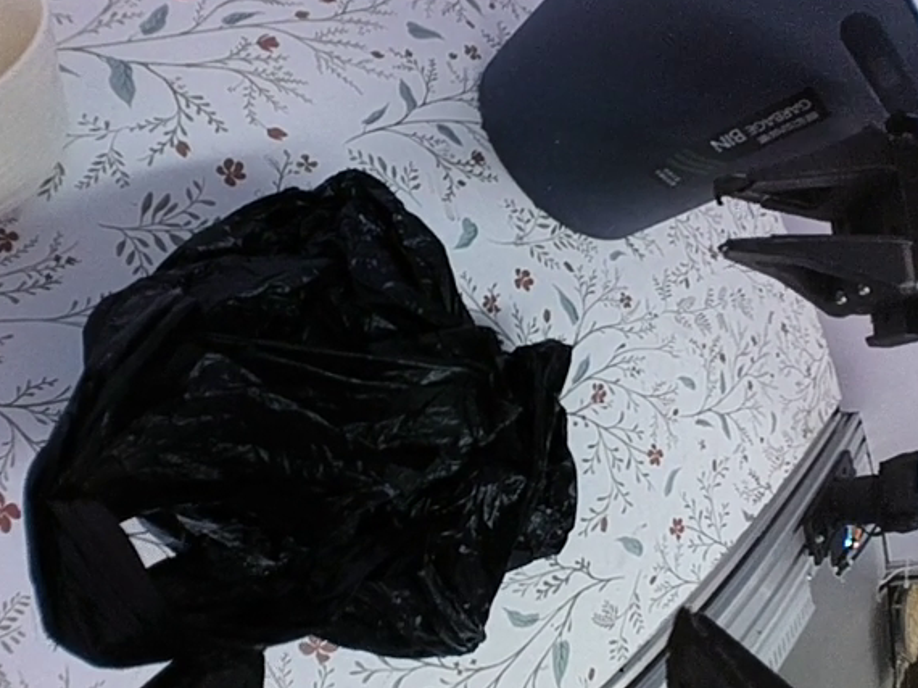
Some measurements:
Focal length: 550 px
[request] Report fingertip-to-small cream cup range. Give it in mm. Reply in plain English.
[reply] The distance separating the small cream cup from the fingertips is 258 mm.
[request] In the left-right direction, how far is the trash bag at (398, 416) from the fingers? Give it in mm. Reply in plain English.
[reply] The horizontal offset in the image from the tool tip to the trash bag at (398, 416) is 20 mm to the left.
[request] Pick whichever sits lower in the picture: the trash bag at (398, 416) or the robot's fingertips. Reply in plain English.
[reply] In the picture, the robot's fingertips appear lower than the trash bag at (398, 416).
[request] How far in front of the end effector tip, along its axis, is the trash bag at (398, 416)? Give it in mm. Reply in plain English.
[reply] The forward offset of the trash bag at (398, 416) from the gripper's fingertips along the tool axis is 75 mm.
